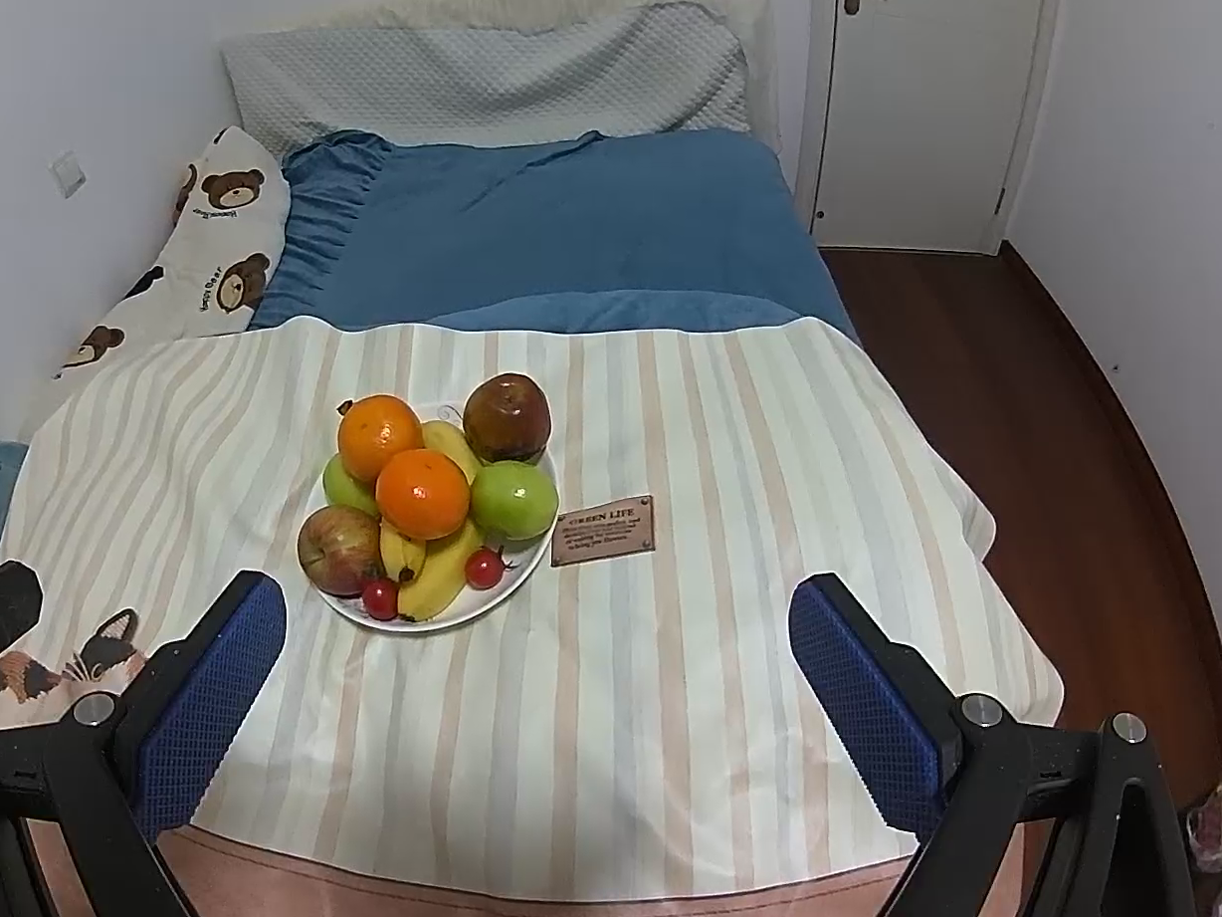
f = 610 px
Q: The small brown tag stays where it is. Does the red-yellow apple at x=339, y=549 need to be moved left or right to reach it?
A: right
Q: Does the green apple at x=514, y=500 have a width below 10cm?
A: yes
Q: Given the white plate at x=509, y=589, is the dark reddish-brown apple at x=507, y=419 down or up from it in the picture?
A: up
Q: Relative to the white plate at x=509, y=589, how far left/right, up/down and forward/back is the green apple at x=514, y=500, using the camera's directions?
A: 0.3cm to the right, 6.0cm up, 0.5cm forward
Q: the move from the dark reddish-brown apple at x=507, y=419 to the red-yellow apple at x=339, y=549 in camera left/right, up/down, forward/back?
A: 11.3cm to the left, 8.8cm down, 3.4cm back
